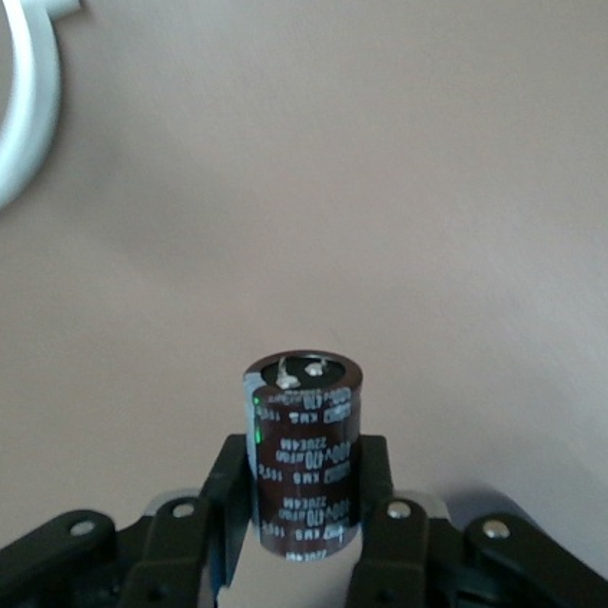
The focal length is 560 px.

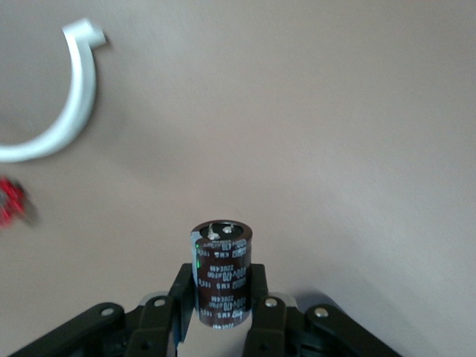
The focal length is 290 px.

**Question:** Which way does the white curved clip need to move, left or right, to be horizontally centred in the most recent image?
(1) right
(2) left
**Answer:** 1

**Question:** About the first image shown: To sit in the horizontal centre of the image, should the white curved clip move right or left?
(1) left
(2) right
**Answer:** 2

